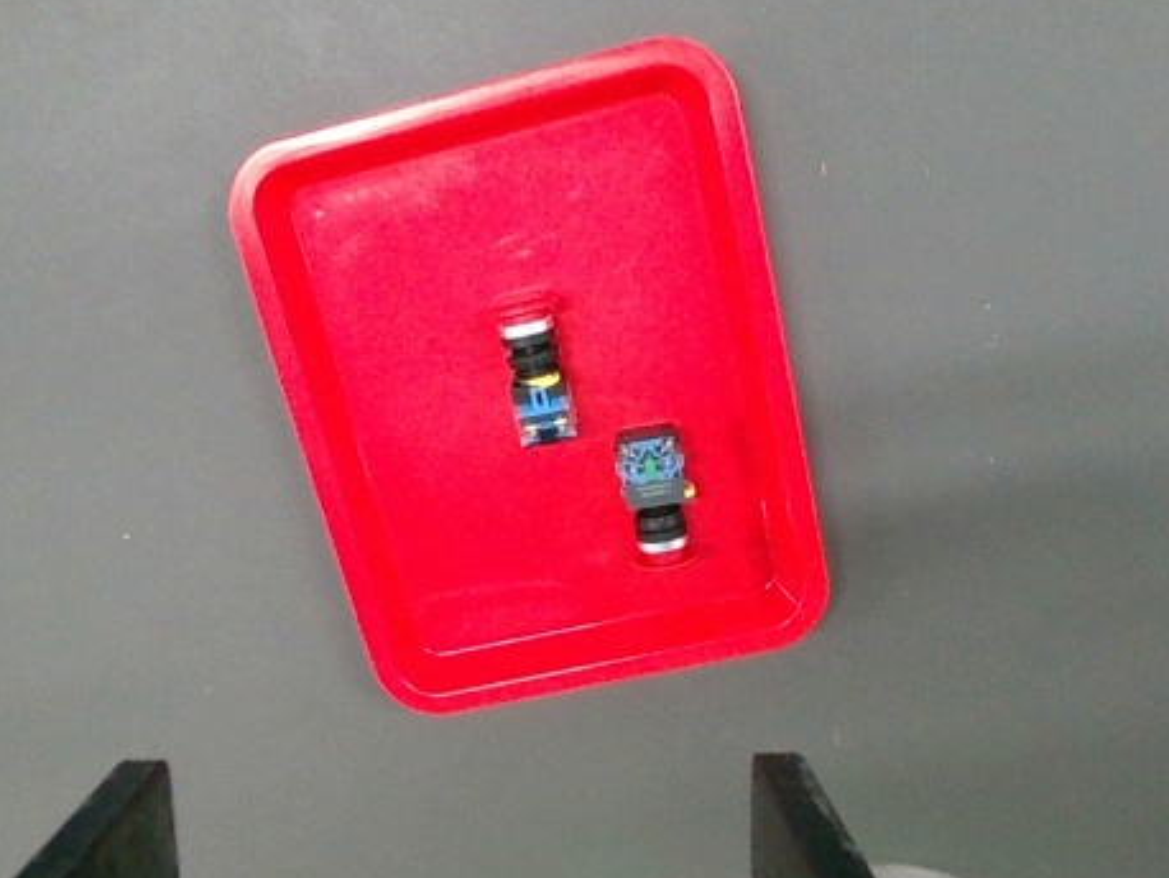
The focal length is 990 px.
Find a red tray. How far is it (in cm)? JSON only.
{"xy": [580, 187], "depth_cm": 52.0}
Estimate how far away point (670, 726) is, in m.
0.602
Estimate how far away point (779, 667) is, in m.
0.587
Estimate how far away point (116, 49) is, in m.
0.516
